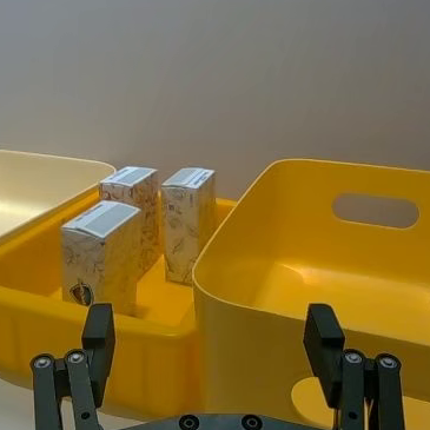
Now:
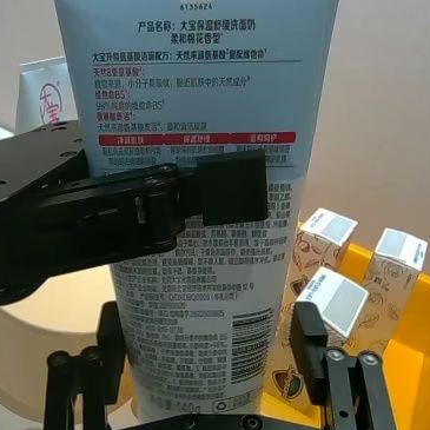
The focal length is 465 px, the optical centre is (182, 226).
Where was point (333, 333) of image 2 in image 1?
[92, 238]
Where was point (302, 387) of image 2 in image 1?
[92, 296]
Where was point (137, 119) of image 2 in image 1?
moved
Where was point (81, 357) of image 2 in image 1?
on the gripper
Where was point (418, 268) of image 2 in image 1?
[196, 187]
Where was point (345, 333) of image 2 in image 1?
[103, 236]
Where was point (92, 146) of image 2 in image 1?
moved
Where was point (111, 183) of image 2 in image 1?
on the gripper
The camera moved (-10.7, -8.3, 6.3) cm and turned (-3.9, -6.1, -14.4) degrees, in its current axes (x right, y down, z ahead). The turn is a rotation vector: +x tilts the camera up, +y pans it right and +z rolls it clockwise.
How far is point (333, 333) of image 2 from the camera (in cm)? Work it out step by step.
In image 1: (92, 238)
Lens distortion: small
With the camera's turn undone = (92, 238) rotated by (3.9, 6.1, 14.4) degrees = (146, 190)
Disparity in x = 146 - 333 = -187 px
Pixels from centre = 146 - 182 = -36 px
Depth = (focal length * move right - pixels from centre * move ahead) / disparity = (465 * (-10.7) - (-36) * 6.3) / (-187) = (-4975.5 - (-226.8)) / (-187) = -4748.7 / (-187) = 25.4 cm
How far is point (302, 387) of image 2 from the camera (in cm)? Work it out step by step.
In image 1: (92, 296)
Lens distortion: small
With the camera's turn undone = (92, 296) rotated by (3.9, 6.1, 14.4) degrees = (132, 245)
Disparity in x = 132 - 302 = -170 px
Pixels from centre = 132 - 182 = -50 px
Depth = (focal length * move right - pixels from centre * move ahead) / disparity = (465 * (-10.7) - (-50) * 6.3) / (-170) = (-4975.5 - (-315)) / (-170) = -4660.5 / (-170) = 27.4 cm
